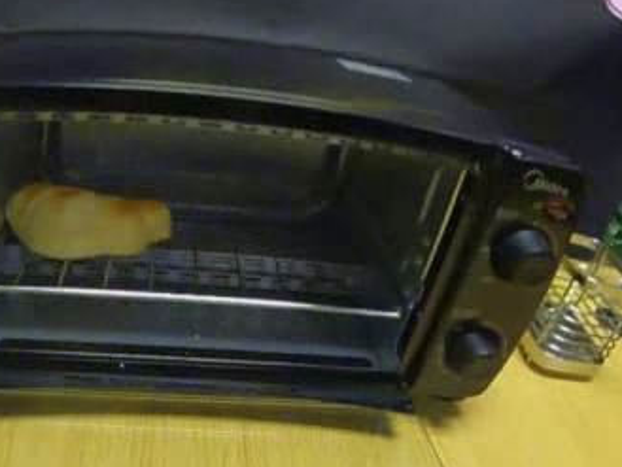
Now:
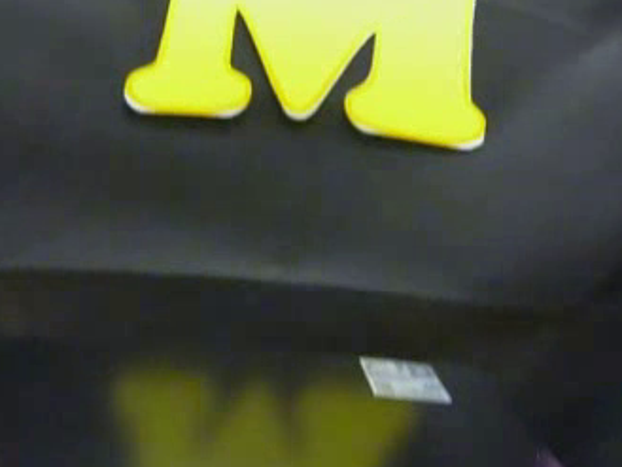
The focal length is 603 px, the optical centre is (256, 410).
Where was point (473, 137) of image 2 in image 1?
out of view
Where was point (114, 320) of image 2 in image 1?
[115, 78]
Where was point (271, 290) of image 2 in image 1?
[256, 57]
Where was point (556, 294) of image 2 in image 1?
[515, 87]
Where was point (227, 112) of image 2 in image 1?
out of view
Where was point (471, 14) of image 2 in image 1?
out of view
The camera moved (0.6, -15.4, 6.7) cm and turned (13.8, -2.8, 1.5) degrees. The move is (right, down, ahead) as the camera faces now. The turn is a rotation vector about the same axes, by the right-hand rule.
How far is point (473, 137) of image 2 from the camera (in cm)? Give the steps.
Same point in image 1: out of view, so can't triangulate
Depth ≈ 51.3 cm
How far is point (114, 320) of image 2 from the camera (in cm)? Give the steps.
Same point in image 1: (115, 78)
Lens distortion: too large to triangulate
Depth ≈ 54.6 cm
